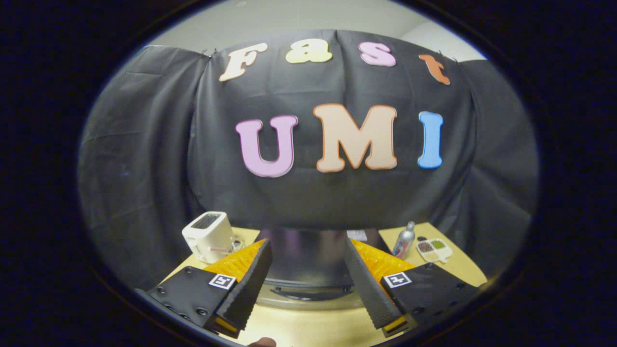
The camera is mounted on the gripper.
Q1. More than 10 inches between the camera and point column 250, row 158?
A1. Yes

Q2. how far the small sectioned dish at column 435, row 250 from point column 413, row 208
(in inches) Digits only.
A2. 11.6

Q3. Checking: how far is point column 350, row 153 from point column 251, row 126 in inches? Digits only.
A3. 18.1

Q4. Tell me how far into the scene the small sectioned dish at column 435, row 250 sits, measured from the camera. (in inches) Digits only.
A4. 16.2

Q5. I want to know how far point column 350, row 153 is from the camera. (in inches) Digits only.
A5. 24.4

